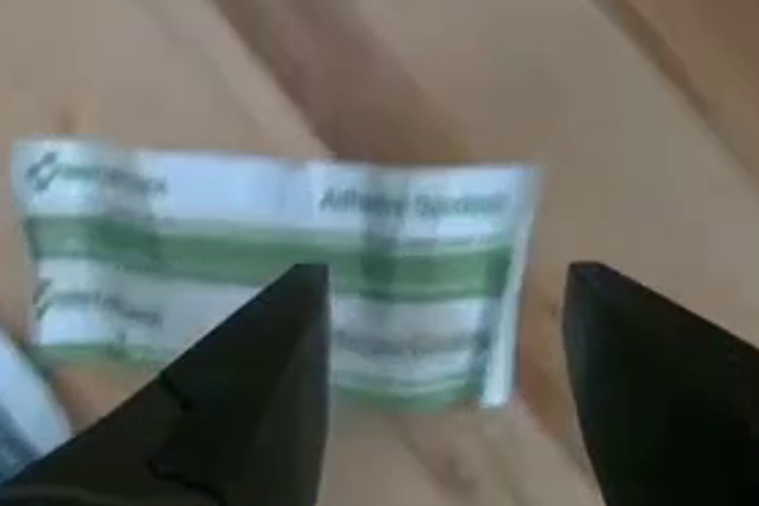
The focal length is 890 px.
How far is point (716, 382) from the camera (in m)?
0.072
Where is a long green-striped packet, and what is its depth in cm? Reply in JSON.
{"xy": [161, 229], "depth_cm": 13.5}
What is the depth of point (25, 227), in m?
0.141
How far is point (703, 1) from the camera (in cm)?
12.1
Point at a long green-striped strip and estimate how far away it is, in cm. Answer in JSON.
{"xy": [393, 270], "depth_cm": 12.9}
